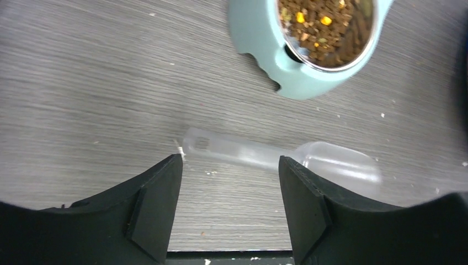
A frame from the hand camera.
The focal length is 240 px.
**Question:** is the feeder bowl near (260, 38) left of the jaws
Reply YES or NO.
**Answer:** NO

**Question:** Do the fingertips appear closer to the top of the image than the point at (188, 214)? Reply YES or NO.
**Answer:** YES.

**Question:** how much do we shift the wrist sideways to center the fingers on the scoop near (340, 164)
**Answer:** Around 13.9 cm to the right.

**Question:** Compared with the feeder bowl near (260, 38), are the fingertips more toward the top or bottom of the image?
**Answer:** The fingertips are closer to the bottom edge than the feeder bowl near (260, 38).

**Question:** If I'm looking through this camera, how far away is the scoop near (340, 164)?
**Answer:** 30.2 cm from the camera.

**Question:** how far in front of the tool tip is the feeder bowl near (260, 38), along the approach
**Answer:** About 11.8 cm, forward only.

